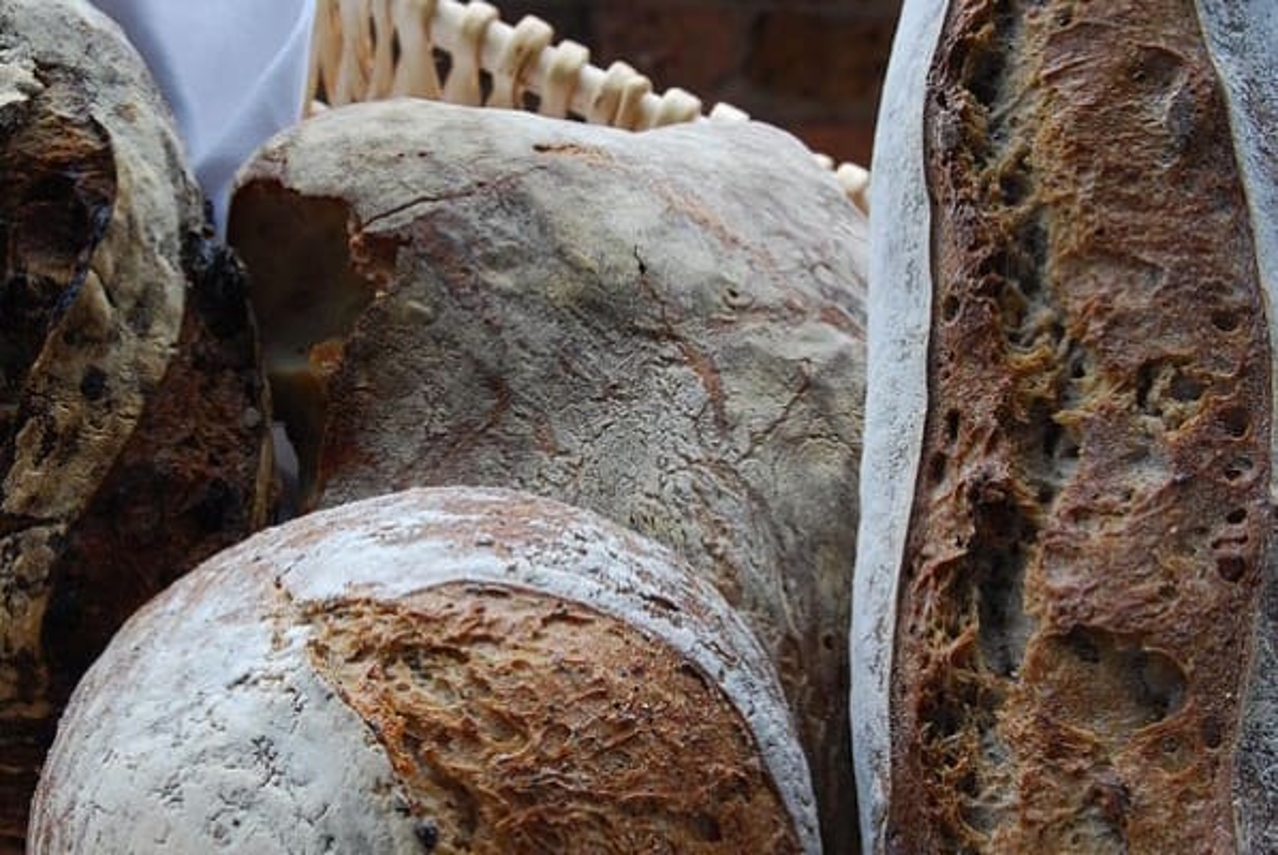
the rustic bread loaf at 584,347 camera range	928 mm.
the spot at 167,725 camera range	757 mm.
the spot at 129,723 camera range	766 mm.
the spot at 52,135 camera range	860 mm.
the spot at 911,163 camera range	871 mm.
